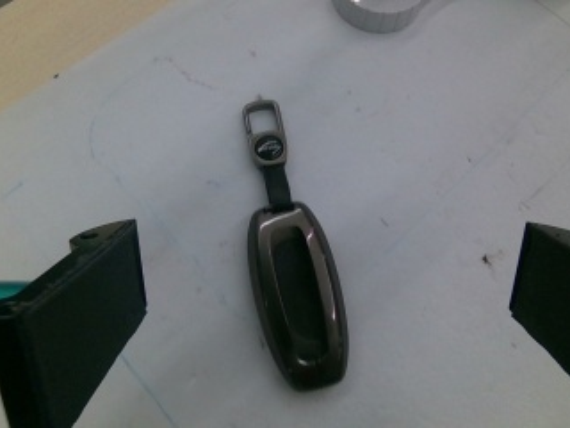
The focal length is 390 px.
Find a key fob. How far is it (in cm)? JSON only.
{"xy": [293, 266], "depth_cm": 18.4}
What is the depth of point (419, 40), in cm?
25.1
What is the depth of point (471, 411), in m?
0.181
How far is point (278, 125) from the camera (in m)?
0.220
